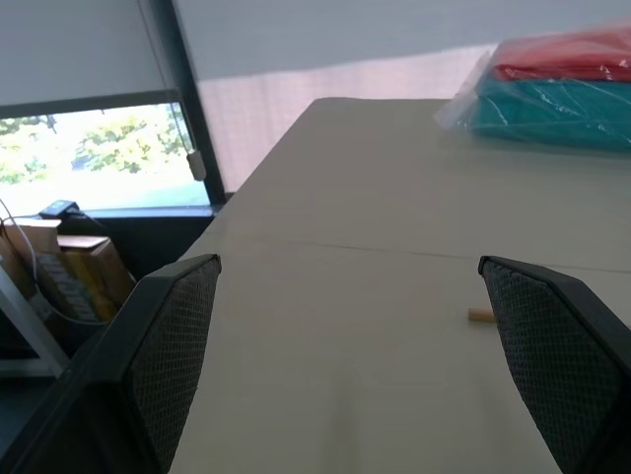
In camera coordinates, the point at (310,35) has a depth of 32.8 in.
The photo places the point at (588,454) at a depth of 2.5 in.
The camera depth at the point at (336,301) is 11.6 in.
The z-distance from the camera to the point at (463,127) is 20.1 in.
Along the camera's viewing axis, the point at (379,272) is 12.5 in out.
The direct distance between the point at (258,225) and the point at (463,127) works out to 12.1 in.
The camera's distance to the point at (258,225) is greater than its distance to the point at (166,301) by 12.9 in.
As the crow flies, the point at (379,272) to the point at (336,301) is 1.8 in.
